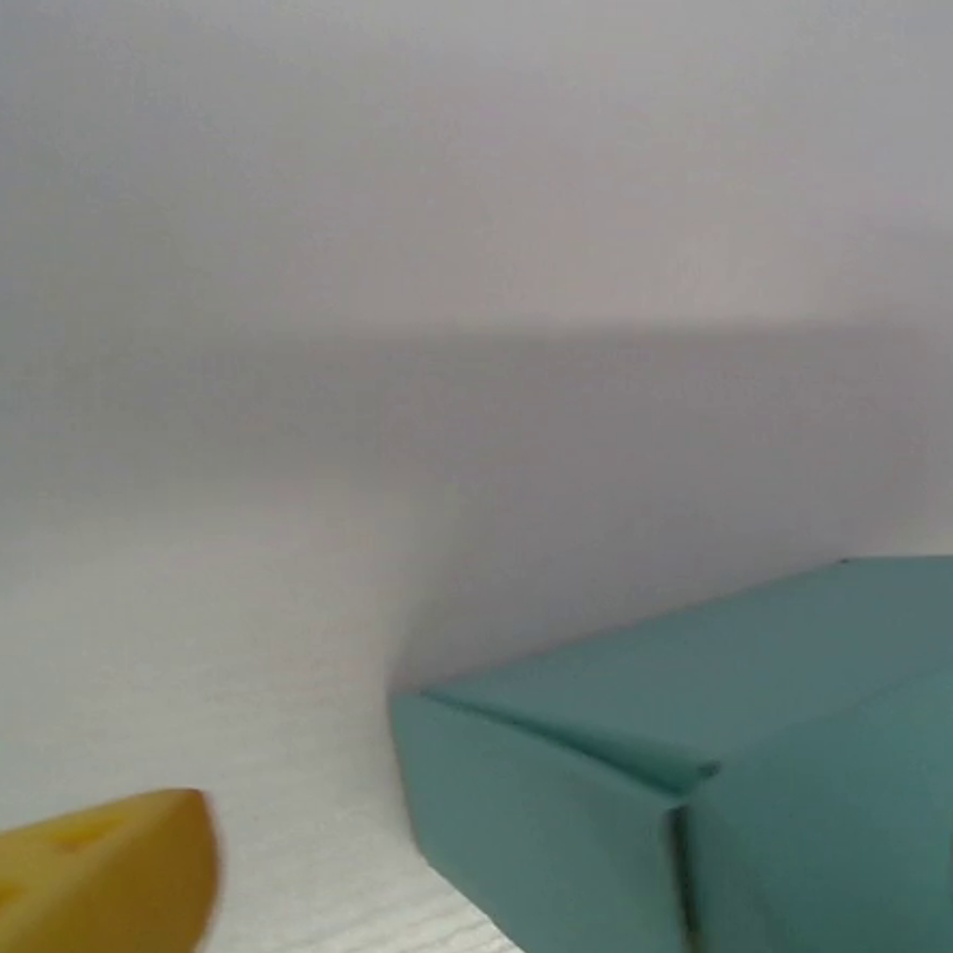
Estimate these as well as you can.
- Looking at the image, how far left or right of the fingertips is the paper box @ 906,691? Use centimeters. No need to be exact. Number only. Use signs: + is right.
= 5
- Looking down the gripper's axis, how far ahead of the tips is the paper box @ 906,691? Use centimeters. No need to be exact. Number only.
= 3
